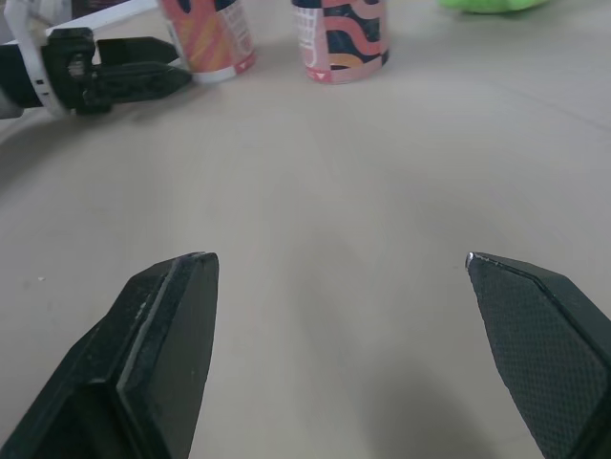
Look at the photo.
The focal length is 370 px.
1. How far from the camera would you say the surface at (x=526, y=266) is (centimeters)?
8.3 centimeters.
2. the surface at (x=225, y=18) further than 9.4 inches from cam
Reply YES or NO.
YES
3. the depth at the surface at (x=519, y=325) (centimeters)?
That's 7.8 centimeters.
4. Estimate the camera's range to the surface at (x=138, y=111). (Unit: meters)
The camera is 0.341 meters from the surface at (x=138, y=111).
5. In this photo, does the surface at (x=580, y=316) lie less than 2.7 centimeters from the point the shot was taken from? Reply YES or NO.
NO
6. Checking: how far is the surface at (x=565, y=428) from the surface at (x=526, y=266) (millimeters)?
That's roughly 32 millimeters.
